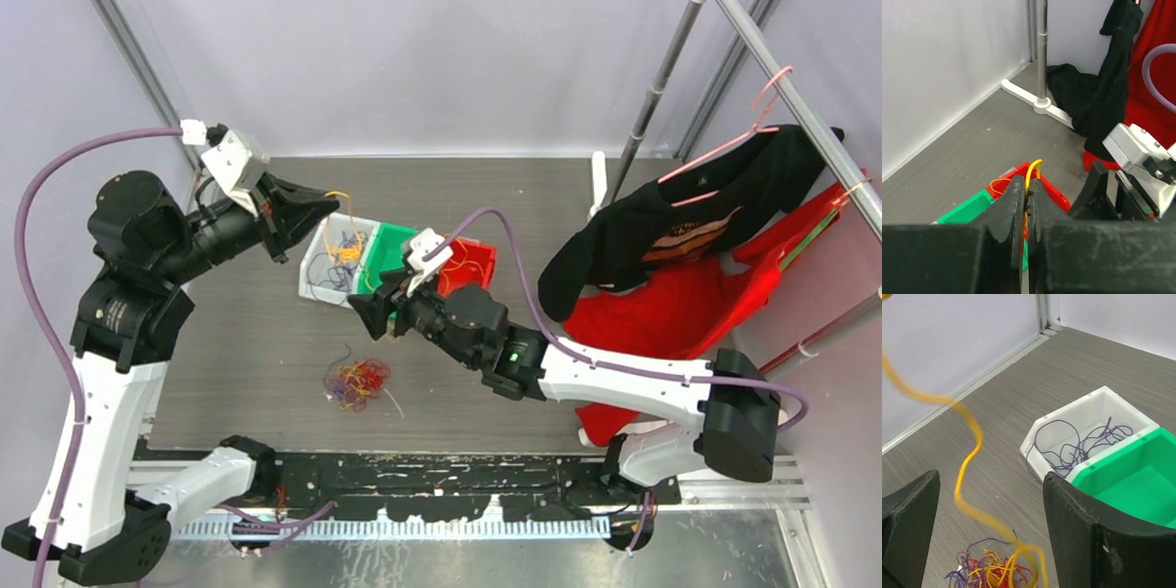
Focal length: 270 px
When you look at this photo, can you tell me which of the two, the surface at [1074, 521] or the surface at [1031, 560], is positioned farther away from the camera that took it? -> The surface at [1031, 560]
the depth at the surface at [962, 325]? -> 64.6 cm
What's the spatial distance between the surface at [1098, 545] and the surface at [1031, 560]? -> 34.6 cm
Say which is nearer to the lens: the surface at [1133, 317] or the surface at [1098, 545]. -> The surface at [1098, 545]
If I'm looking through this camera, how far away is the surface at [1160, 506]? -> 41.7 cm
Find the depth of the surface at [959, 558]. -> 39.7 cm
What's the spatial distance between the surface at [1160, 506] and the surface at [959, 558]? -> 31.0 cm
